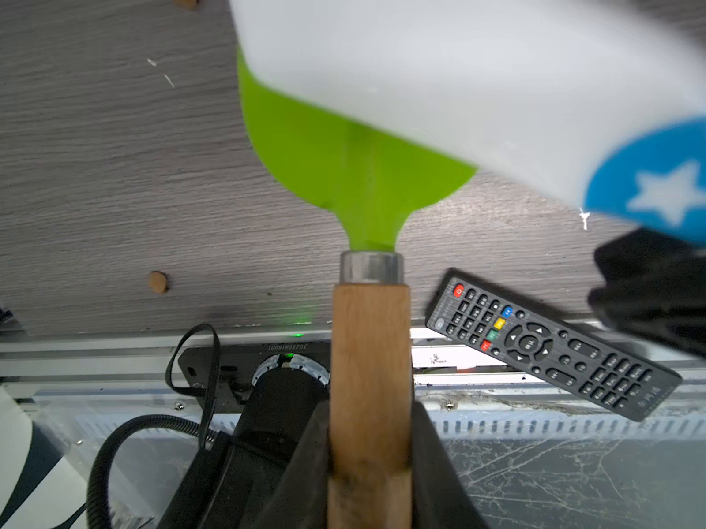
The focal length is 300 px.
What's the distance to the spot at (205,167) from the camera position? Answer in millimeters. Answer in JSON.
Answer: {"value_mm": 185}
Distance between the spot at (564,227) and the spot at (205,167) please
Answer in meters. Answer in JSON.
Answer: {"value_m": 0.225}
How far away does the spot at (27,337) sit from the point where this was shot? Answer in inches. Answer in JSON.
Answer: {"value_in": 10.8}
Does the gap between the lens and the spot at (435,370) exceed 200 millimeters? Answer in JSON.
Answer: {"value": true}
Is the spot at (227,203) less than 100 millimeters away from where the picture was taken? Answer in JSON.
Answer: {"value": false}
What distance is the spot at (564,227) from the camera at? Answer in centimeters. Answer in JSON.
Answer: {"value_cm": 17.8}
